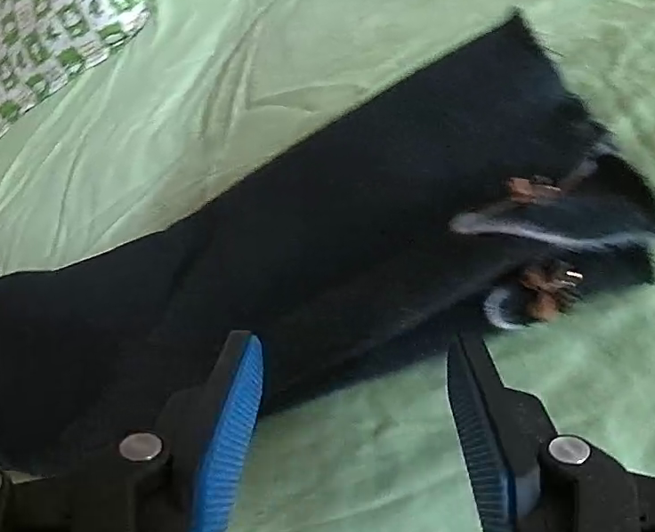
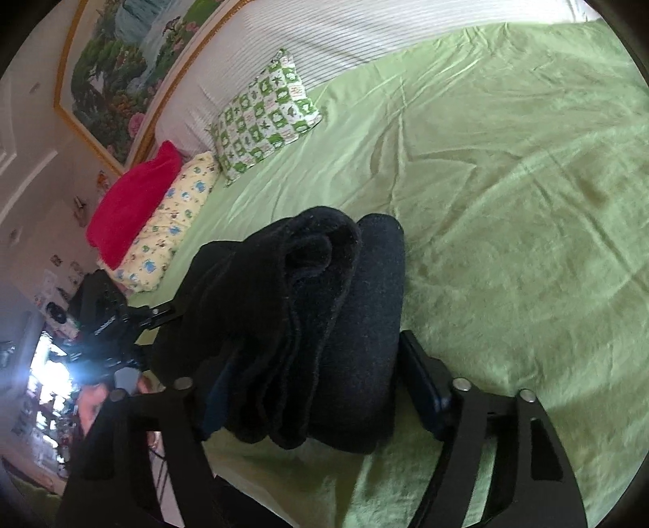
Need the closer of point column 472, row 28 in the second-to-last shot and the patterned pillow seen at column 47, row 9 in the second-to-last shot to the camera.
Point column 472, row 28 in the second-to-last shot.

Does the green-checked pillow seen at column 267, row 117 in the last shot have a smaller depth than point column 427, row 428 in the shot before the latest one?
Nope.

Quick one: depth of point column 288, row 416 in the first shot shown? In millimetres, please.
184mm.

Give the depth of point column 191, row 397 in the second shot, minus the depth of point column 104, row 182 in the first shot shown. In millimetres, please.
-364mm.

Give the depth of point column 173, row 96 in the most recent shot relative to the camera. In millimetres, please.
573mm.

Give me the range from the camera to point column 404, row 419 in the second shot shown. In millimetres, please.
90mm.

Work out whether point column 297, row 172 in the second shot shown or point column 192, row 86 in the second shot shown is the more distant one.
Point column 192, row 86 in the second shot shown.

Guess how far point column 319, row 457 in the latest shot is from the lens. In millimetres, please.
108mm.

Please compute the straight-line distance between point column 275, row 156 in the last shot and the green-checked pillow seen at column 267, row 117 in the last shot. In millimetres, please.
98mm.

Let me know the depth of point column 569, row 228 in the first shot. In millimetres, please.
128mm.

